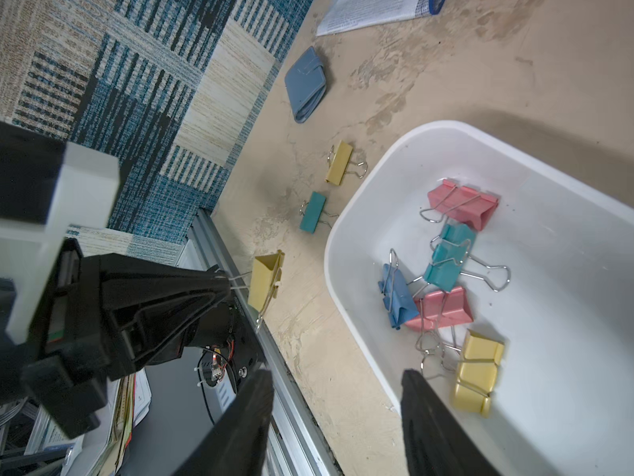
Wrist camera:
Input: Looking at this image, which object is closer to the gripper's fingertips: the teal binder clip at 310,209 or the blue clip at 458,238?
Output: the blue clip
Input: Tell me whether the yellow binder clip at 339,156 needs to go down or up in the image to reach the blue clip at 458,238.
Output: down
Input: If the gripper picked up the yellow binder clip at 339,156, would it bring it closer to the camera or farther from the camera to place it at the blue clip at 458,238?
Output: closer
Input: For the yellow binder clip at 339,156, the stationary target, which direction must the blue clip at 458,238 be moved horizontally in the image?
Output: left
